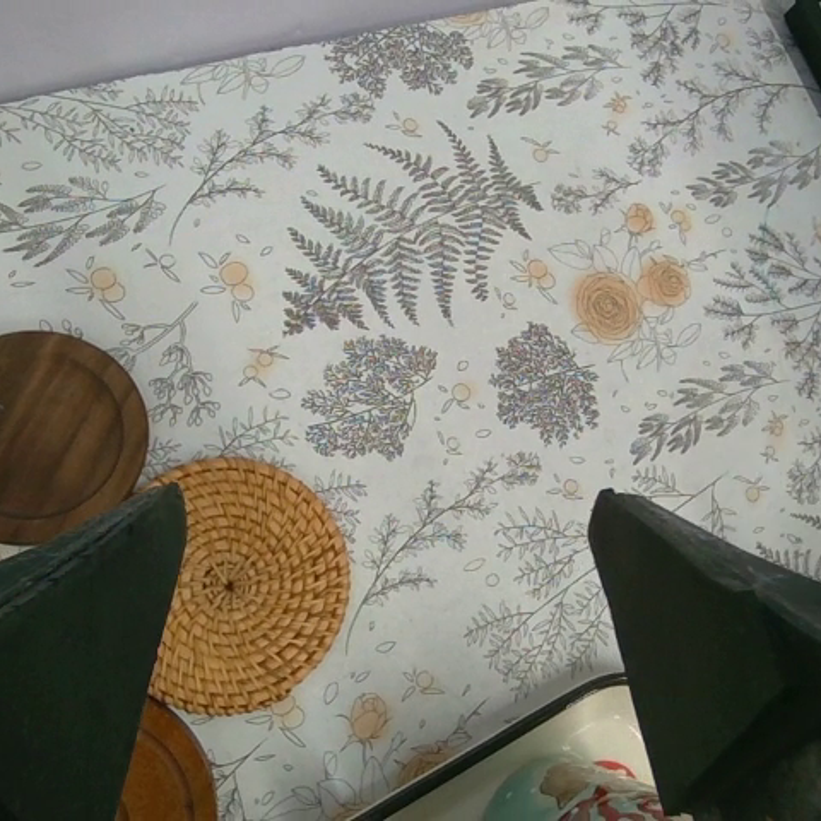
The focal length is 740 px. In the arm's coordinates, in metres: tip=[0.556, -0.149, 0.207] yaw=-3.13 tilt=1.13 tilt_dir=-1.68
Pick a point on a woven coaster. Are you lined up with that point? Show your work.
Woven coaster: at (245, 582)
Going straight down, the gripper lands at: (289, 560)
Error right in the image ≈ -0.018 m
Error up in the image ≈ -0.010 m
Image right, in the arm's axes = (cos(yaw), sin(yaw)) = (cos(-3.13), sin(-3.13)) = (-1.000, -0.012)
Image up, in the arm's axes = (-sin(yaw), cos(yaw)) = (0.012, -1.000)
Move = error right × image right + error up × image up = -0.018 × (-1.000, -0.012) + (-0.010) × (0.012, -1.000) = (0.018, 0.010) m
Target = tip + move = (0.556, -0.149) + (0.018, 0.010) = (0.574, -0.139) m
Distance to move = √(0.018² + 0.010²) = 0.021 m
Lined up (within 0.02 m)? 0.021 ≥ 0.02, so no
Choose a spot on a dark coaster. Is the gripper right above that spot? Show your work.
Dark coaster: at (31, 437)
Going straight down, the gripper lands at: (289, 560)
Error right in the image ≈ -0.108 m
Error up in the image ≈ 0.047 m
Image right, in the arm's axes = (cos(yaw), sin(yaw)) = (cos(-3.13), sin(-3.13)) = (-1.000, -0.012)
Image up, in the arm's axes = (-sin(yaw), cos(yaw)) = (0.012, -1.000)
Move = error right × image right + error up × image up = -0.108 × (-1.000, -0.012) + 0.047 × (0.012, -1.000) = (0.109, -0.046) m
Target = tip + move = (0.556, -0.149) + (0.109, -0.046) = (0.665, -0.195) m
Distance to move = √(0.109² + (-0.046)²) = 0.118 m
Lined up (within 0.02 m)? 0.118 ≥ 0.02, so no
